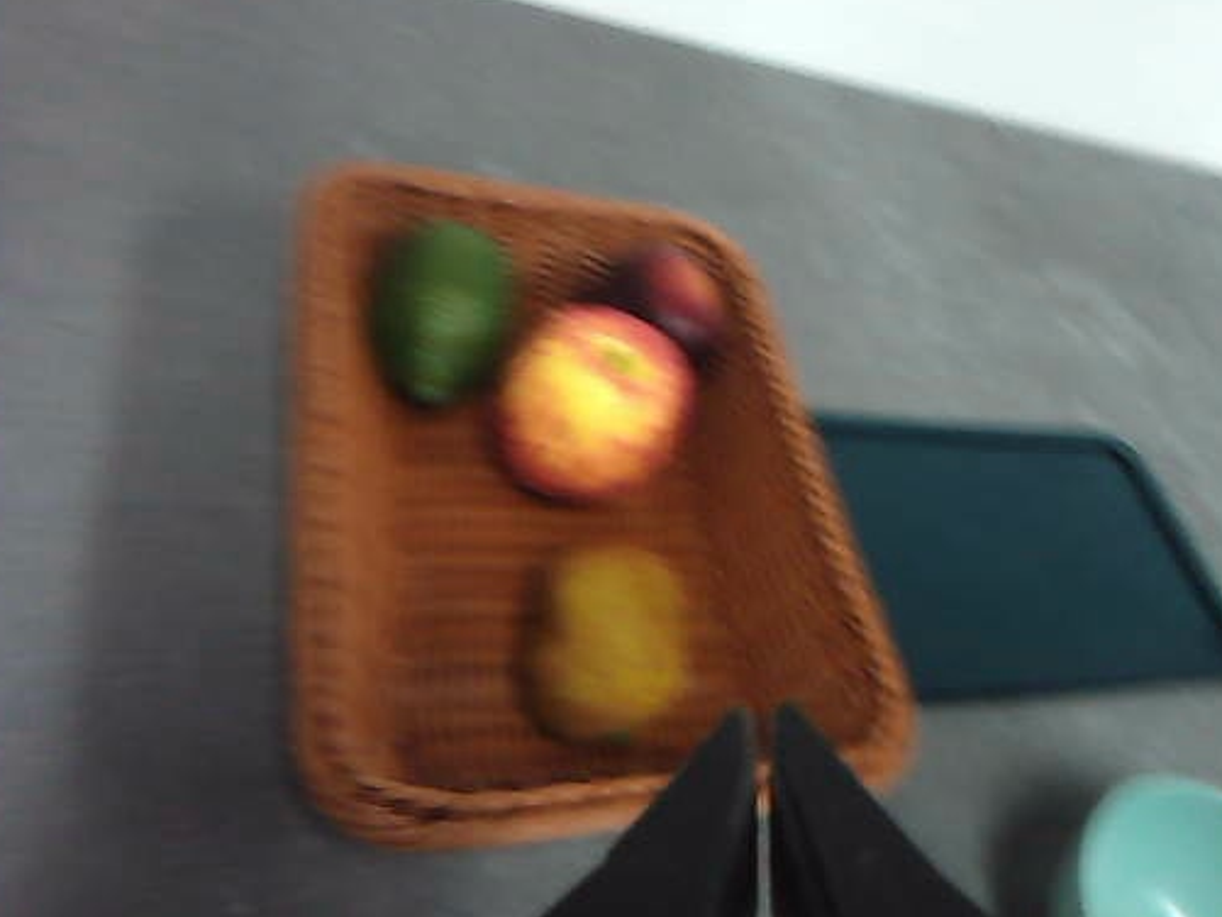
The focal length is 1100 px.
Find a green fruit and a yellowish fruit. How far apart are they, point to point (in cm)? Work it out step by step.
Green fruit: at (442, 308), depth: about 42.2 cm
Yellowish fruit: at (613, 637), depth: about 36.0 cm
Offset across the image: about 13.8 cm
Depth offset = 42.2 - 36.0 = 6.2 cm
Straight-line distance = sqrt(offset across the image^2 + depth offset^2) = sqrt(13.8^2 + 6.2^2) = 15.1 cm
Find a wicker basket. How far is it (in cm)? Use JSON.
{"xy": [354, 623], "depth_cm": 33.4}
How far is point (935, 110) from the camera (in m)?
0.859
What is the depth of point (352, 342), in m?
0.418
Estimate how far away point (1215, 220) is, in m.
0.935
